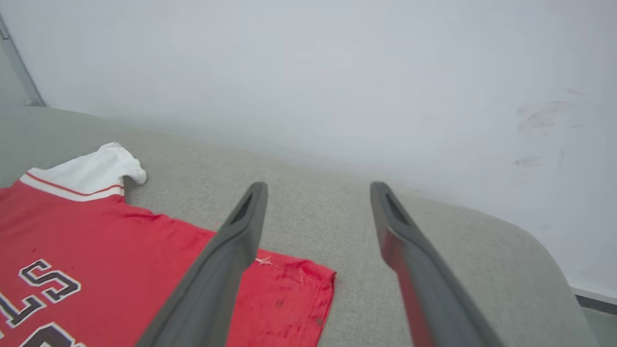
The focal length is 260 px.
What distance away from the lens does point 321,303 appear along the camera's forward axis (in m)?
0.248

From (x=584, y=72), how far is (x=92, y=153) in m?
0.804

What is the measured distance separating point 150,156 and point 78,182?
10.4 centimetres

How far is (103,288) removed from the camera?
24.3 centimetres

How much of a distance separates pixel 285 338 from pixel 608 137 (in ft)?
2.039

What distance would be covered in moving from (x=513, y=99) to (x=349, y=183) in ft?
1.080

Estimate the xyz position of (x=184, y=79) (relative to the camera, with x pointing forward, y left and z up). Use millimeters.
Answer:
(644, 305, 232)

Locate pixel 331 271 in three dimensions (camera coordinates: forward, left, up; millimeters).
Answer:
(266, -23, -100)

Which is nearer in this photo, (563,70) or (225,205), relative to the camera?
(225,205)

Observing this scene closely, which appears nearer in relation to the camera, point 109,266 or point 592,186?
point 109,266

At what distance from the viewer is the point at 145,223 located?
0.311 m

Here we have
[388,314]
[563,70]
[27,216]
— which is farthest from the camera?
[563,70]

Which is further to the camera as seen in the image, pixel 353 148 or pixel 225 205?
pixel 353 148

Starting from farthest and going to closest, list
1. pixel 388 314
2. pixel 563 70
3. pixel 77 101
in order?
pixel 77 101 > pixel 563 70 > pixel 388 314

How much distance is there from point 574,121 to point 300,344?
0.570m

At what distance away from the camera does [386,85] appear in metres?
0.500

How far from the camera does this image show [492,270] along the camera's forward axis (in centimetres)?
30.4

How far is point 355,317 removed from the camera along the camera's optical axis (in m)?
0.243

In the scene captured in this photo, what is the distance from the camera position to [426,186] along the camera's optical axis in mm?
590

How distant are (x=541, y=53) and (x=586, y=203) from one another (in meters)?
0.336

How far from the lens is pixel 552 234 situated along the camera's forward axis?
552 millimetres

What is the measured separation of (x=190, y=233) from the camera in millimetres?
302

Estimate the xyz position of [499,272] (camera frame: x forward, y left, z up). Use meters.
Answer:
(0.302, -0.231, -0.120)
